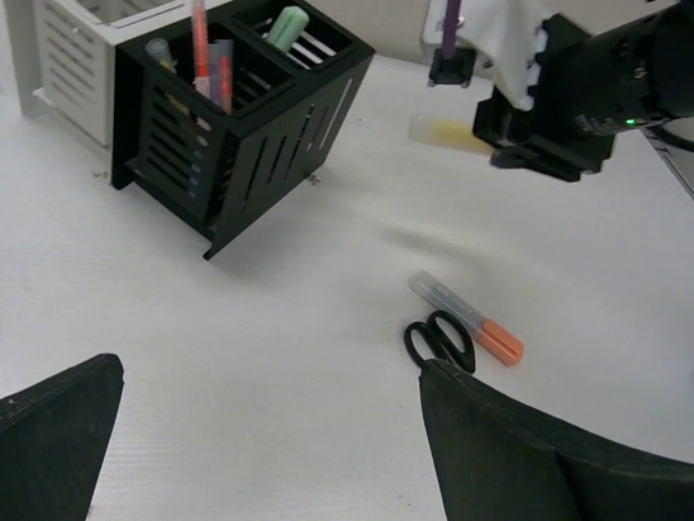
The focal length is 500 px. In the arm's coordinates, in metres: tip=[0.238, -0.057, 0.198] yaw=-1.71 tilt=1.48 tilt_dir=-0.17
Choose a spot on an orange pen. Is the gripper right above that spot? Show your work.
Orange pen: pixel (484, 330)
Where the gripper would land: (183, 505)
Error right in the image ~ 0.244 m
Error up in the image ~ 0.161 m
Image right, in the arm's axes = (cos(yaw), sin(yaw)) = (cos(-1.71), sin(-1.71)) = (-0.139, -0.990)
Image up, in the arm's axes = (-sin(yaw), cos(yaw)) = (0.990, -0.139)
Move = error right * image right + error up * image up = 0.244 * (-0.139, -0.990) + 0.161 * (0.990, -0.139) = (0.125, -0.264) m
Target = tip + move = (0.238, -0.057) + (0.125, -0.264) = (0.363, -0.321) m
Length of the move = sqrt(0.125**2 + (-0.264)**2) = 0.292 m
Lined up (within 0.02 m)? 0.292 >= 0.02, so no
